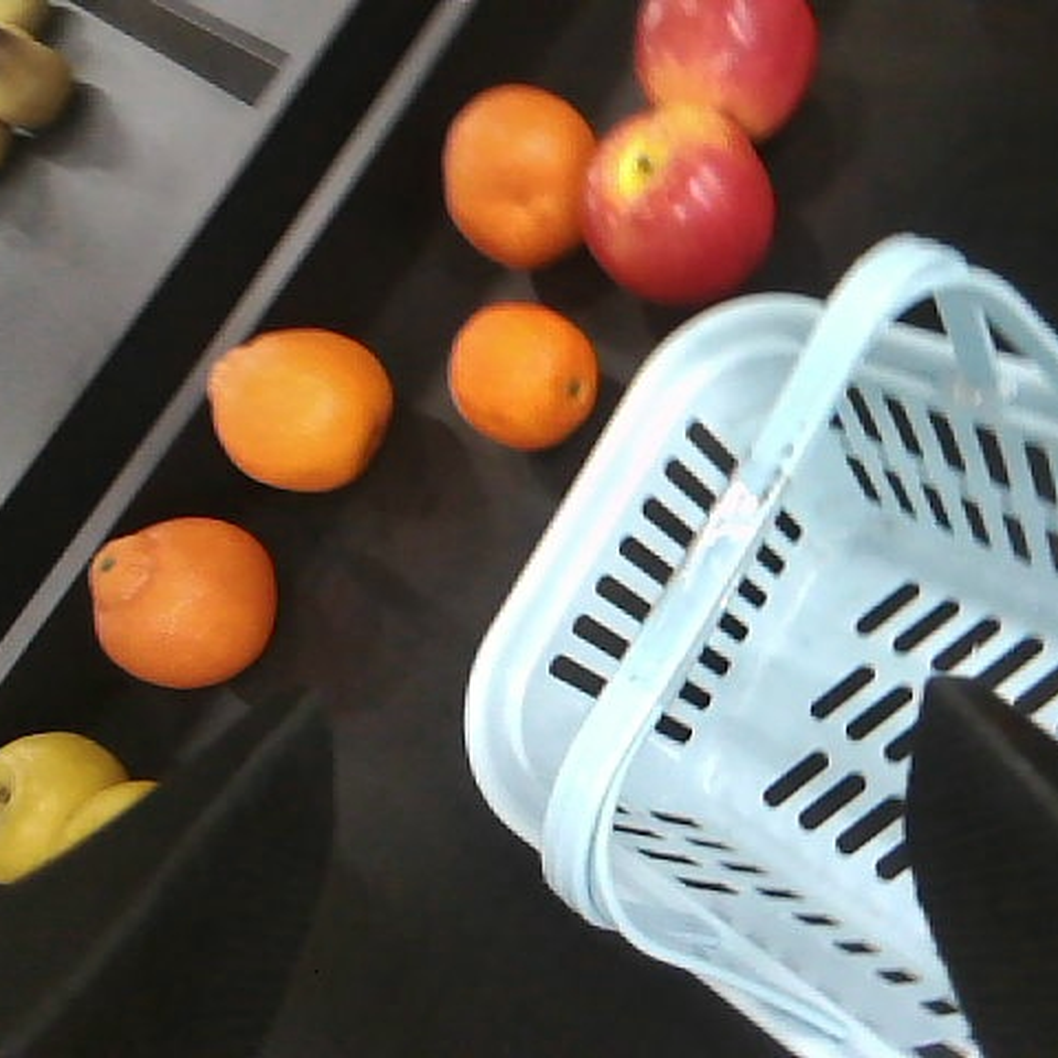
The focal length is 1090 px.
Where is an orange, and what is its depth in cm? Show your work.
Position in the image: (188, 585)
Edges: (173, 521), (197, 687)
Span in the image = √((197 − 173)² + (687 − 521)²) = 168 px
Actual span ≈ 8.9 cm
Depth = focal length × actual span / span in the image = 1090 × 8.9 / 168 = 57.7 cm
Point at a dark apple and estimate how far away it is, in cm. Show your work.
Position in the image: (677, 203)
Edges: (678, 106), (678, 303)
Span in the image = 303 − 106 = 197 px
Actual span ≈ 9.1 cm
Depth = focal length × actual span / span in the image = 1090 × 9.1 / 197 = 50.4 cm
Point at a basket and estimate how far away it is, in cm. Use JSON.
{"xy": [834, 505], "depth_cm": 46.2}
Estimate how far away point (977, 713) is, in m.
0.106
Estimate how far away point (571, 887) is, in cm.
23.4
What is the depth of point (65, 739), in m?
0.591
